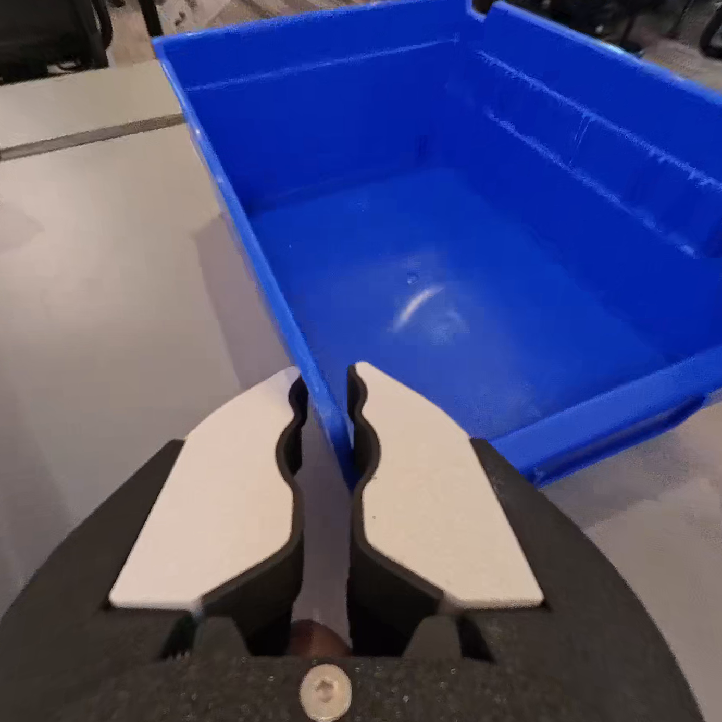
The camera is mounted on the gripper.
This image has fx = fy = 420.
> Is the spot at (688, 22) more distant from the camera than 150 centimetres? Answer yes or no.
yes
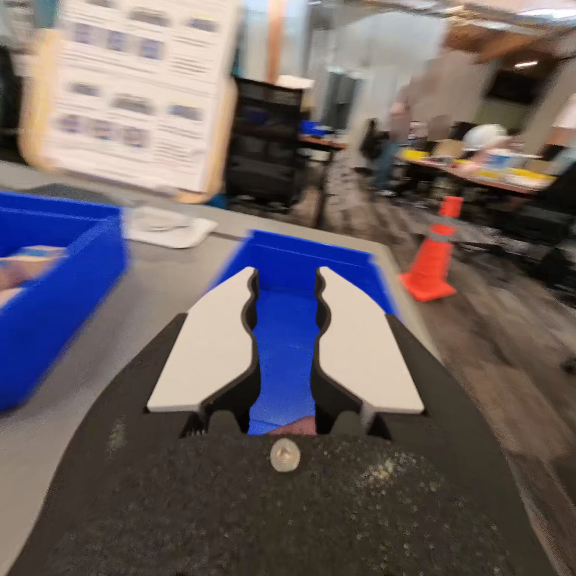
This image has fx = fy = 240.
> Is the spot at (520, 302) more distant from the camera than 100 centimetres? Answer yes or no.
yes
